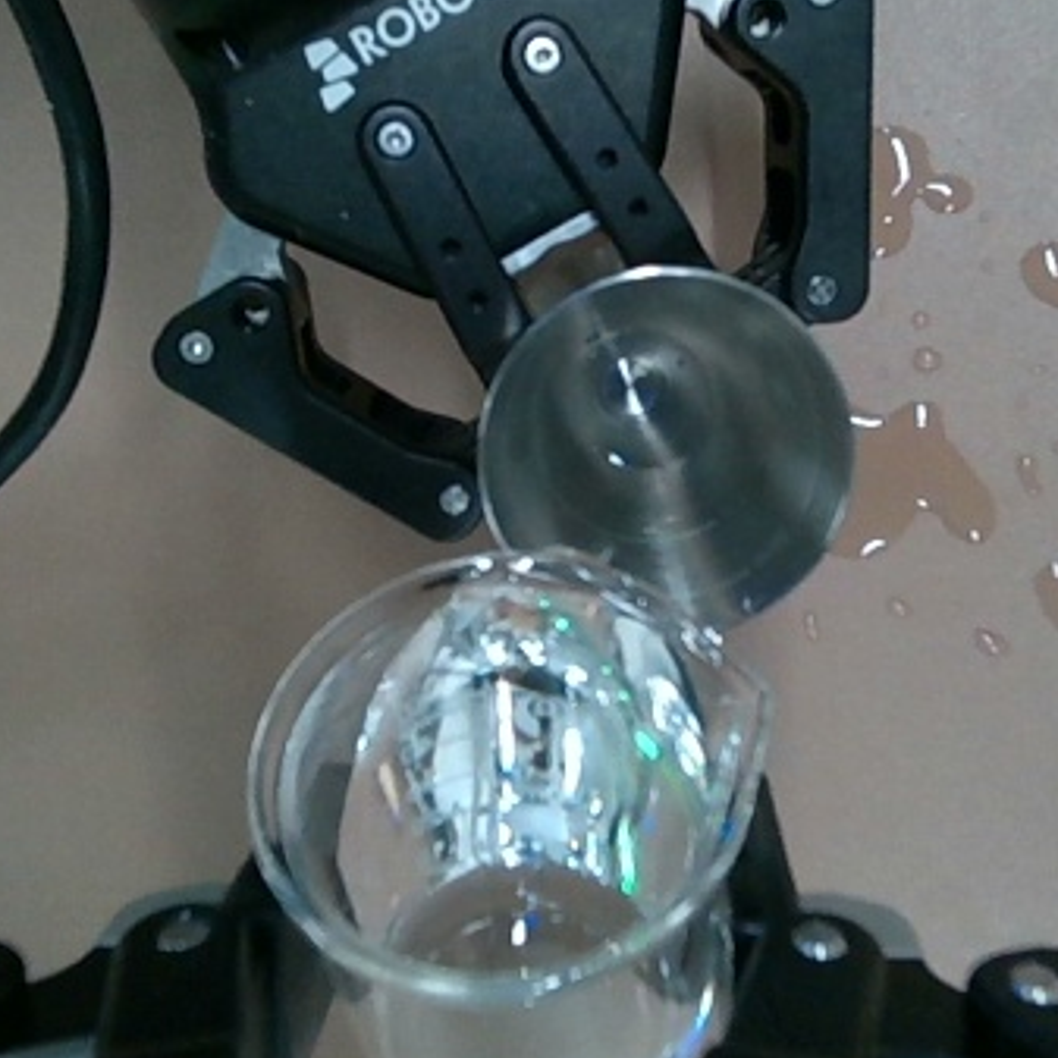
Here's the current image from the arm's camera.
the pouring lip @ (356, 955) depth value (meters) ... 0.119
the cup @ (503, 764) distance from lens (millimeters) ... 131
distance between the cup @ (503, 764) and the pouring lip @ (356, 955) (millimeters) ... 24
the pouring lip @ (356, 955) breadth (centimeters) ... 5.7
